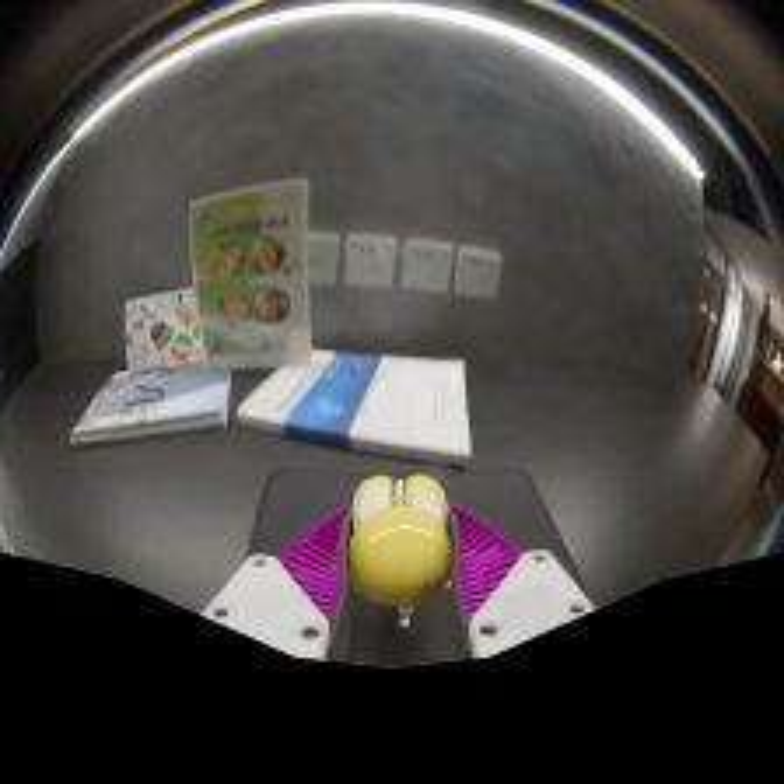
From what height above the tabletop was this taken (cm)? About 23.4 cm
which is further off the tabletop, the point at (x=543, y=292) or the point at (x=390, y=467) The point at (x=543, y=292)
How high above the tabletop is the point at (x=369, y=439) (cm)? About 1.9 cm
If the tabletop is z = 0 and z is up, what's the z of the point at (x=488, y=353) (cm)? About 2.5 cm
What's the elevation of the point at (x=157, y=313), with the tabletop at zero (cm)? About 11.2 cm
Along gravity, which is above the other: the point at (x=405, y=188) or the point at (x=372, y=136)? The point at (x=372, y=136)
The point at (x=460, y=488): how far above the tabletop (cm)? About 0.0 cm
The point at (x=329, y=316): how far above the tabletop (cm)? About 8.3 cm
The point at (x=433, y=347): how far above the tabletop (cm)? About 3.0 cm
